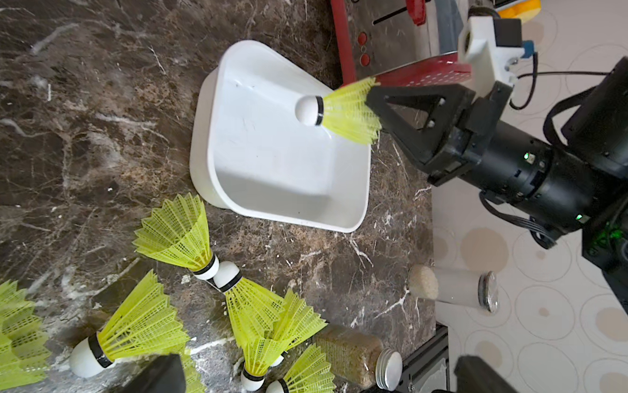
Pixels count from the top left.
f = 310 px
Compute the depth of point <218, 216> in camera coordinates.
345 millimetres
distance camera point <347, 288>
510 millimetres
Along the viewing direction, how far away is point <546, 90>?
663 millimetres
